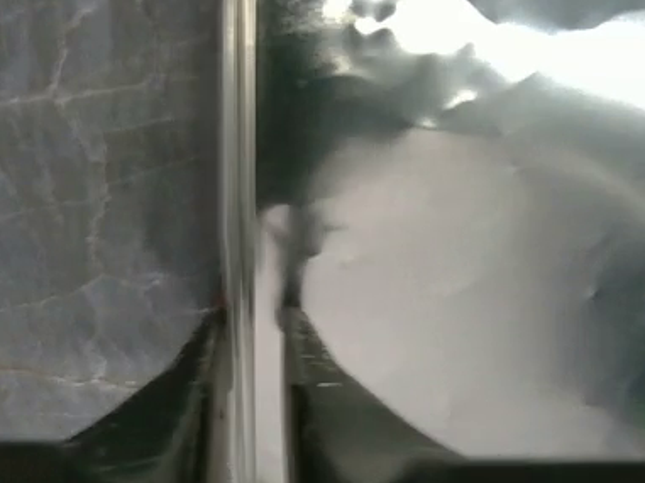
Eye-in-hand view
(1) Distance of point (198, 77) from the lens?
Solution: 115 mm
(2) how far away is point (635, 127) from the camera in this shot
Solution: 135 mm
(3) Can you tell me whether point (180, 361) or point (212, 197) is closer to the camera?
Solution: point (180, 361)
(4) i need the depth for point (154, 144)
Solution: 121 mm
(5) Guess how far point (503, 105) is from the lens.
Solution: 128 mm
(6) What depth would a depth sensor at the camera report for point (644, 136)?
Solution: 136 mm
